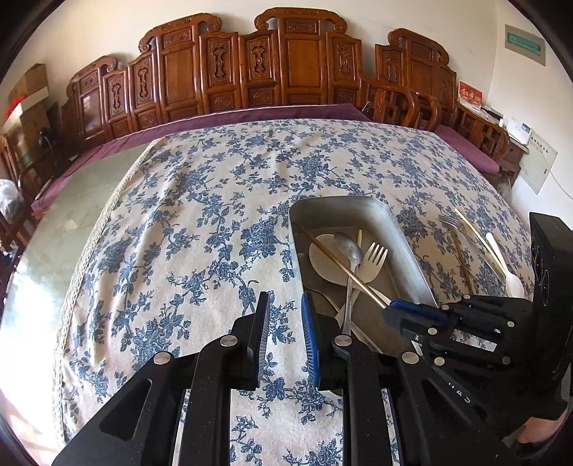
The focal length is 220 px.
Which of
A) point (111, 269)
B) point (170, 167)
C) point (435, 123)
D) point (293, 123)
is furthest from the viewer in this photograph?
point (435, 123)

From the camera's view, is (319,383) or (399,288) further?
(399,288)

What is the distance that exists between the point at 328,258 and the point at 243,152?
0.330 meters

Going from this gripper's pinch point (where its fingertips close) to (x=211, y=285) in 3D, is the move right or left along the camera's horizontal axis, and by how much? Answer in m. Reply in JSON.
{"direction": "left", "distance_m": 0.084}

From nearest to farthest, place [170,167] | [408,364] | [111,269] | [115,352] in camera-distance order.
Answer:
1. [408,364]
2. [115,352]
3. [111,269]
4. [170,167]

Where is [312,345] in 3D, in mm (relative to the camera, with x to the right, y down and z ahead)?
(10, 40, 81)

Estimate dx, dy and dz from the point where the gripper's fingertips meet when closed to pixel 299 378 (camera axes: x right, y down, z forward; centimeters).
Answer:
(1.3, 8.9, 4.5)

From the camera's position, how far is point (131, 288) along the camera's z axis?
0.754ft

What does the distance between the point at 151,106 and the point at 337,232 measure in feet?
4.468

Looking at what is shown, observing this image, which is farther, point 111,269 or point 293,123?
point 293,123

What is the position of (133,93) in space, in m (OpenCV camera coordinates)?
(-0.929, -0.913, 0.857)

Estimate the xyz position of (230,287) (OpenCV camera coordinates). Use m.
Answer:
(-0.062, 0.049, 0.237)

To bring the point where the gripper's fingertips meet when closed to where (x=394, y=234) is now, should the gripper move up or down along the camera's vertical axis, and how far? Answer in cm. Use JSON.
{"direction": "up", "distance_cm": 4.6}

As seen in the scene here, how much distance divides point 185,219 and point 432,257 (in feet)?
1.202

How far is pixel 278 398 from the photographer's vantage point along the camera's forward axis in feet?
0.530

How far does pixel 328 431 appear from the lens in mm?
140

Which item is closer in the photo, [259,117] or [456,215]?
[456,215]

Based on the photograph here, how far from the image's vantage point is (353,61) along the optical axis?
2.971 ft

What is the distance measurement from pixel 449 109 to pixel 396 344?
5.700ft

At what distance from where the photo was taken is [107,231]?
0.972 ft

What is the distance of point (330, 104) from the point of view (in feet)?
3.456

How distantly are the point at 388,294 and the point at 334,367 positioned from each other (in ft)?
0.625

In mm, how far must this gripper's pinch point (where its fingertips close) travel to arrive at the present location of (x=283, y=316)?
95

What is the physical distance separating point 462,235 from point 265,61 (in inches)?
48.16

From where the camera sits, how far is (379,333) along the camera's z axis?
20.1cm

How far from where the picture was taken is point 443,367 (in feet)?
0.295

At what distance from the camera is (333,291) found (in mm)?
234
